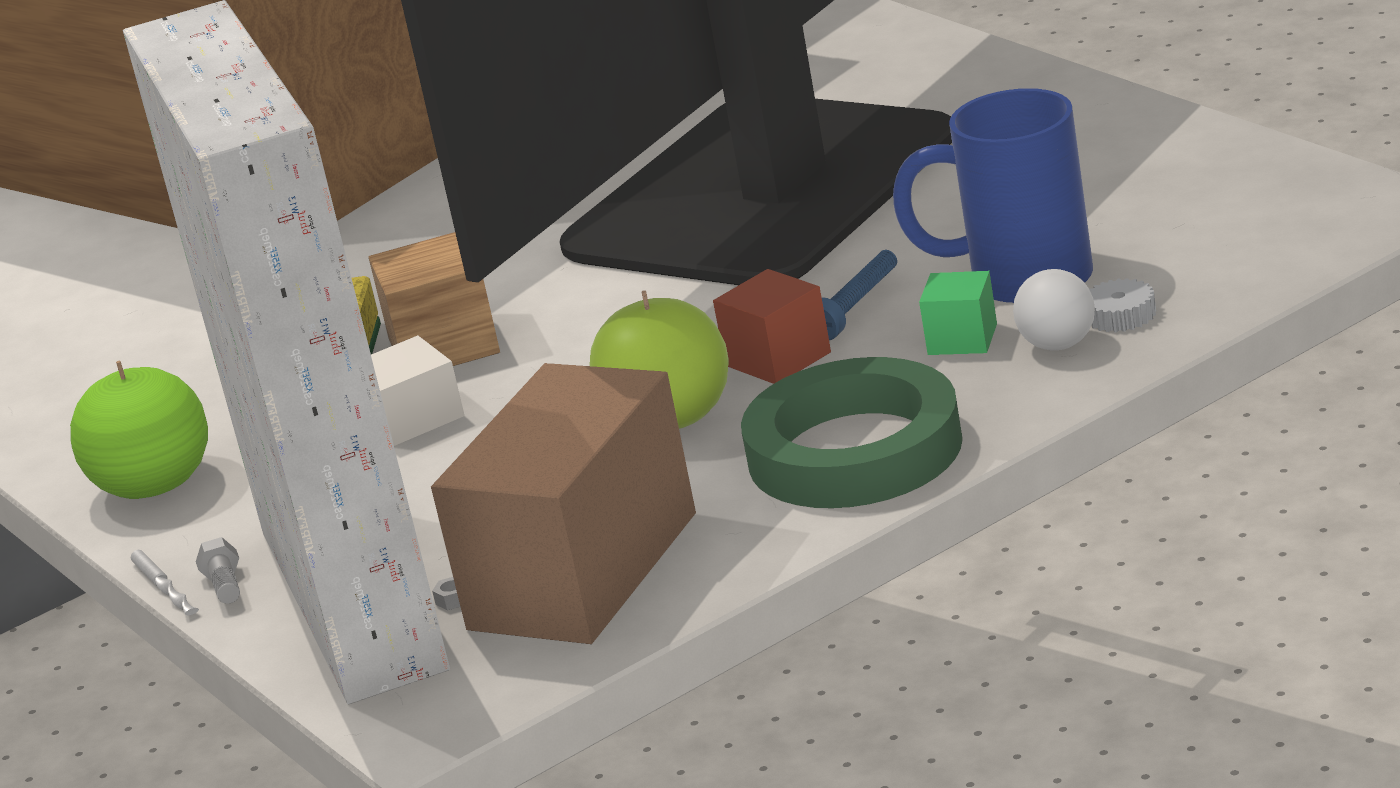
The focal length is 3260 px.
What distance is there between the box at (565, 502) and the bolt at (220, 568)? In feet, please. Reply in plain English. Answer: The distance separating the box at (565, 502) and the bolt at (220, 568) is roughly 0.7 feet.
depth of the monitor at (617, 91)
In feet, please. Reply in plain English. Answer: Seen from the camera, the monitor at (617, 91) lies at a depth of 5.9 feet.
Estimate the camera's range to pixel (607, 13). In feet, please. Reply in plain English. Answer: The camera depth at pixel (607, 13) is 5.9 feet.
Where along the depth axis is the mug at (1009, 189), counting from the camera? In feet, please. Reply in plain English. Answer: Along the camera's viewing axis, the mug at (1009, 189) is 5.7 feet out.
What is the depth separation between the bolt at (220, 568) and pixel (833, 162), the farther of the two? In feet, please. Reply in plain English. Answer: The extra depth of pixel (833, 162) over the bolt at (220, 568) is 1.0 feet.
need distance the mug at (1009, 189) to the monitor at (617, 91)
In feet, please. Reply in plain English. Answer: The actual distance between the mug at (1009, 189) and the monitor at (617, 91) is close to 0.8 feet.
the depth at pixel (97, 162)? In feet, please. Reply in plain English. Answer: The estimated depth of pixel (97, 162) from the camera is 6.8 feet.
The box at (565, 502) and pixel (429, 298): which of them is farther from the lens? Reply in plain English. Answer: When the box at (565, 502) and pixel (429, 298) are compared by camera distance, the farther is pixel (429, 298).
